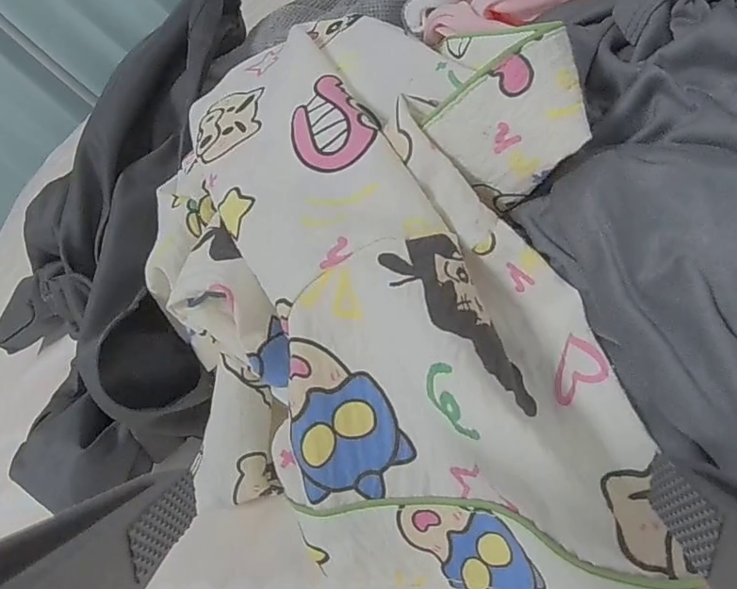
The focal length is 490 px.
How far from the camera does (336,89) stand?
188 mm

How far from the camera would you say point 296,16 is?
29.1cm

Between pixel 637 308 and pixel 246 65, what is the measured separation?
23.5 cm

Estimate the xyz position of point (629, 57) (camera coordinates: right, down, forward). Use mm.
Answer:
(102, -91, 161)

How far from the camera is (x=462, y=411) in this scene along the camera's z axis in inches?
5.15

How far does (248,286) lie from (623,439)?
0.135m

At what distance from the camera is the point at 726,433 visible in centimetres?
10.0

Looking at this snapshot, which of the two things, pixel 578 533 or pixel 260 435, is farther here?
pixel 260 435

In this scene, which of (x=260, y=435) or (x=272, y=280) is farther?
(x=260, y=435)

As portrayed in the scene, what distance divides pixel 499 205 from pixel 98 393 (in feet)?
0.619

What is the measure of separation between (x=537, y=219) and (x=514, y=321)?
0.039 m

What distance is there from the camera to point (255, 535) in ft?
0.708

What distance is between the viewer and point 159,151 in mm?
275

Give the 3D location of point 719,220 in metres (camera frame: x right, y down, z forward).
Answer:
(0.091, -0.017, 0.107)

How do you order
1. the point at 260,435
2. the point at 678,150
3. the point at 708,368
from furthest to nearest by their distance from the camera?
1. the point at 260,435
2. the point at 678,150
3. the point at 708,368

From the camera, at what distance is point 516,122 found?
144 millimetres

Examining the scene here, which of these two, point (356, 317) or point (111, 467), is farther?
point (111, 467)

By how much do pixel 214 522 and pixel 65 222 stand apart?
204mm

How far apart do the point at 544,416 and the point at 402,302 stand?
0.051m

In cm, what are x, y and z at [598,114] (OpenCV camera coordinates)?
(9.1, -7.0, 17.2)

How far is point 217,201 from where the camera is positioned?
198 mm

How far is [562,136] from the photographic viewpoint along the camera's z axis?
141mm

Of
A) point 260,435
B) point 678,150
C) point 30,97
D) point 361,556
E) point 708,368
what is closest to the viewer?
point 708,368
